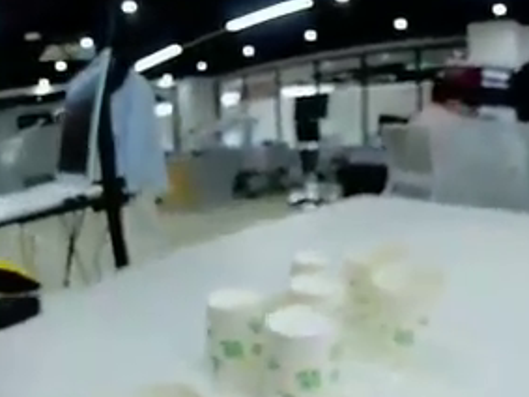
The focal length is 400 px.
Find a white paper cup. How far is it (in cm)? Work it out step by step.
Location: (303, 351)
Endpoints: (266, 357), (339, 357)
Size in the image = 339 - 266 = 73 px
Actual size: about 5.3 cm
Depth = focal length * actual size / size in the image = 400 * 5.3 / 73 = 29.0 cm
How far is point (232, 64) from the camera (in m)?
5.134
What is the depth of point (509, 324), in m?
0.417
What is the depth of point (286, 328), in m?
0.276
